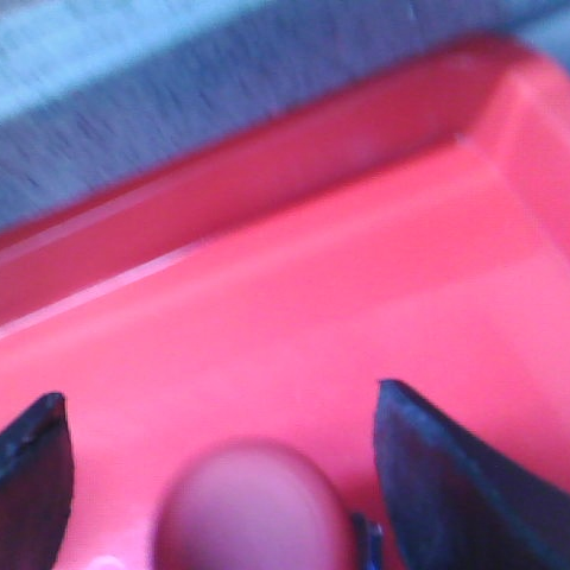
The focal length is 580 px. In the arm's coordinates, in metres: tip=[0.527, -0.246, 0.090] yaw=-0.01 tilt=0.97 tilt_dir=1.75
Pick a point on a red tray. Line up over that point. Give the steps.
Red tray: pixel (400, 230)
Going straight down, the gripper lands at: (231, 432)
Offset right in the image ~ 0.046 m
Offset up in the image ~ 0.091 m
Image right, in the arm's axes = (cos(yaw), sin(yaw)) = (cos(-0.01), sin(-0.01)) = (1.000, -0.010)
Image up, in the arm's axes = (-sin(yaw), cos(yaw)) = (0.010, 1.000)
Move = offset right * image right + offset up * image up = 0.046 * (1.000, -0.010) + 0.091 * (0.010, 1.000) = (0.047, 0.091) m
New position = tip + move = (0.527, -0.246) + (0.047, 0.091) = (0.574, -0.155) m
Distance to move = sqrt(0.047**2 + 0.091**2) = 0.102 m
Already lined up (within 0.02 m)? 0.102 >= 0.02, so no
